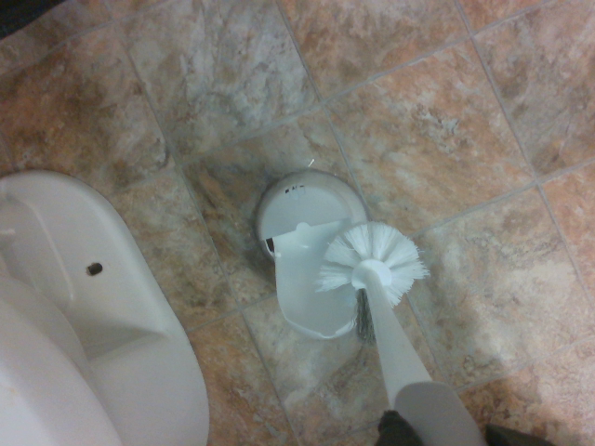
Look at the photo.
Depth estimate for point <129, 225>, please. (in centimetres) No need to be exact. Reply in plain English.
In camera coordinates, point <129, 225> has a depth of 72 cm.

Depth estimate for the small white brush holder at <307, 265>, please. (in centimetres) No need to be exact. Reply in plain English.
In camera coordinates, the small white brush holder at <307, 265> has a depth of 60 cm.

Depth estimate for point <325, 418>, please. (in centimetres) No need to be exact. Reply in plain English.
In camera coordinates, point <325, 418> has a depth of 71 cm.

Depth estimate for point <331, 382>, please. (in centimetres) No need to be exact. Reply in plain English.
In camera coordinates, point <331, 382> has a depth of 71 cm.

Depth estimate for point <541, 35>, please. (in centimetres) No need to be exact. Reply in plain English.
In camera coordinates, point <541, 35> has a depth of 69 cm.

Depth estimate for point <258, 325>, please. (in centimetres) No need to be exact. Reply in plain English.
In camera coordinates, point <258, 325> has a depth of 71 cm.

From where this photo was taken, how far away is point <290, 333>, in centimetres? No need to be exact. Reply in plain English.
The distance from the camera to point <290, 333> is 71 cm.

